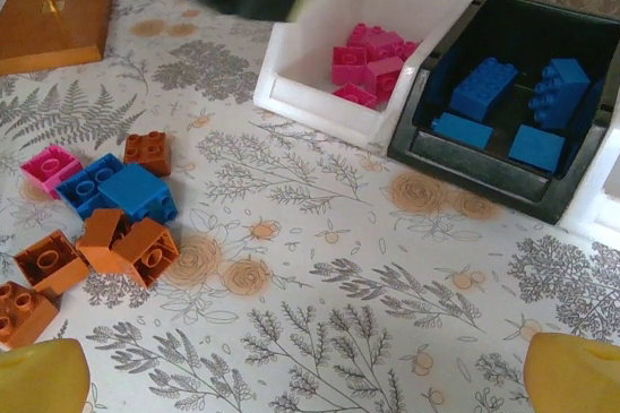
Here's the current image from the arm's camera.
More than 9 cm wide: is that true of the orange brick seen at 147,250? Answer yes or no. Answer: No
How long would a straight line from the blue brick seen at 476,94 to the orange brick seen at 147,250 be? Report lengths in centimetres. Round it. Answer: Approximately 29 cm
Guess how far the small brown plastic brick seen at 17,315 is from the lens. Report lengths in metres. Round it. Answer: Approximately 0.26 m
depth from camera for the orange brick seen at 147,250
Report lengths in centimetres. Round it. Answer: Approximately 28 cm
